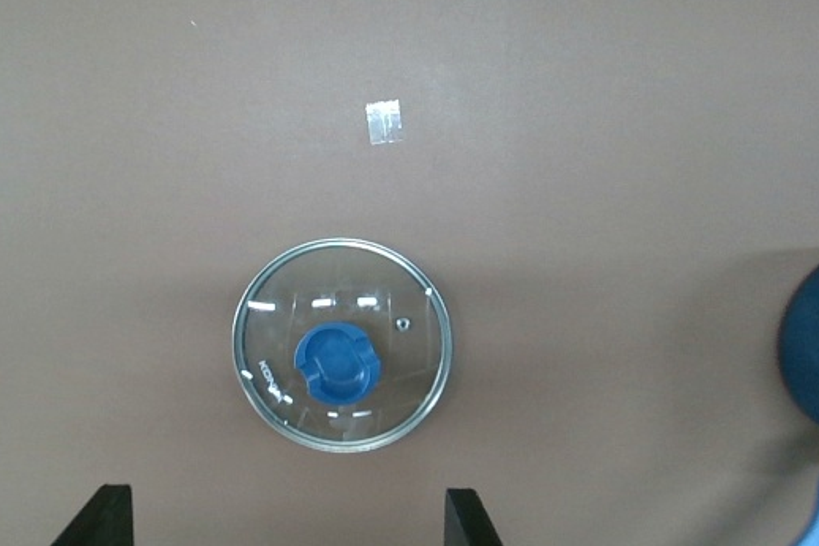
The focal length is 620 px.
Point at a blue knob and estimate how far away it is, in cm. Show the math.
Position in the image: (335, 361)
Edges: (319, 327), (356, 400)
Apparent span = sqrt((356 - 319)**2 + (400 - 327)**2) = 82 px
Real span ~ 5.8 cm
Depth = focal length * real span / apparent span = 620 * 5.8 / 82 = 43.9 cm
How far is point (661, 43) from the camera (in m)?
0.427
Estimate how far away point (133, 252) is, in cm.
48.0
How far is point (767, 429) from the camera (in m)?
0.465
